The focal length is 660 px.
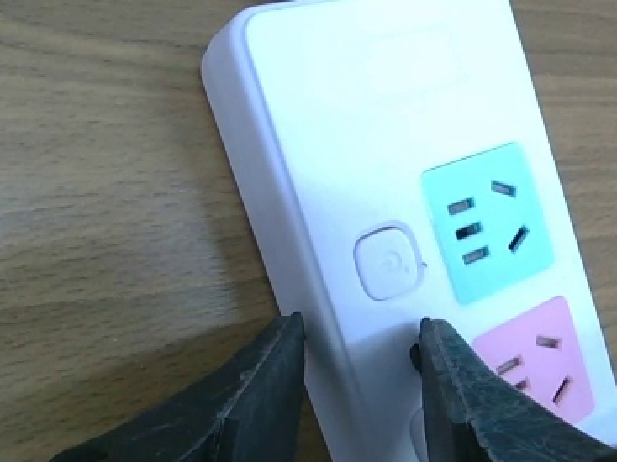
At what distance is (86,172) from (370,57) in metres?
0.068

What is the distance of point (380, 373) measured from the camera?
143mm

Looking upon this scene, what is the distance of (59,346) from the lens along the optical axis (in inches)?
5.78

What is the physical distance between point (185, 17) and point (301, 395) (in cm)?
9.5

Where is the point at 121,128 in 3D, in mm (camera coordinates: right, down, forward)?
(-42, -23, 157)

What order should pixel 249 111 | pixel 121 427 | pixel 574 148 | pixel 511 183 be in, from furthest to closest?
pixel 574 148 → pixel 511 183 → pixel 249 111 → pixel 121 427

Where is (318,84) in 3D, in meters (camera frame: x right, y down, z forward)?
(0.002, -0.032, 0.144)

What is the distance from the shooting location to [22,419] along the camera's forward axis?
14.2 cm

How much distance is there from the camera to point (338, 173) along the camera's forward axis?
144 millimetres

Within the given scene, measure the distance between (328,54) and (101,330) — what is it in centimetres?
7.9

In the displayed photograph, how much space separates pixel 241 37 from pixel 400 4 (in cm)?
4.1

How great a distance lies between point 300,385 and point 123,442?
0.071 meters

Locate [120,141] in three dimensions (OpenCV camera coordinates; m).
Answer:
(-0.042, -0.020, 0.156)

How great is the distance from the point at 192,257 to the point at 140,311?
1.7cm

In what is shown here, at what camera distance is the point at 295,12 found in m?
0.144

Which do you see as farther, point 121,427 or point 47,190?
point 47,190

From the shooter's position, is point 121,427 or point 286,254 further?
point 286,254

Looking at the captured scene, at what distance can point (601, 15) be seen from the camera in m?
0.226

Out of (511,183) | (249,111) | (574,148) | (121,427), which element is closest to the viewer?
(121,427)

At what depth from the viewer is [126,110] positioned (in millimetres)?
157

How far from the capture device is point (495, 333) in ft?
0.512

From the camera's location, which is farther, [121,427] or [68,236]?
[68,236]

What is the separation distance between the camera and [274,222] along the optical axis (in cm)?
14.7
